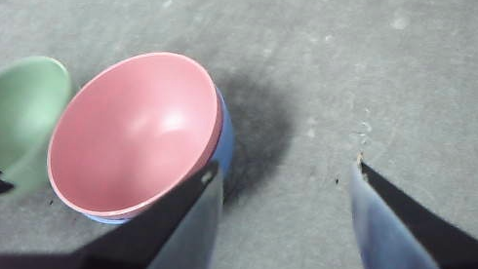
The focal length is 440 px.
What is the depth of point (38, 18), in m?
0.675
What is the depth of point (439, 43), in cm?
42.7
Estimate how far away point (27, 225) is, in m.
0.451
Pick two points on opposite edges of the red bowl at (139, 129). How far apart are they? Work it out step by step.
Real size ≈ 14.7 cm
Edge pixels: (56, 191), (209, 76)
Apparent size = √((209 − 56)² + (191 − 76)²) = 191 px
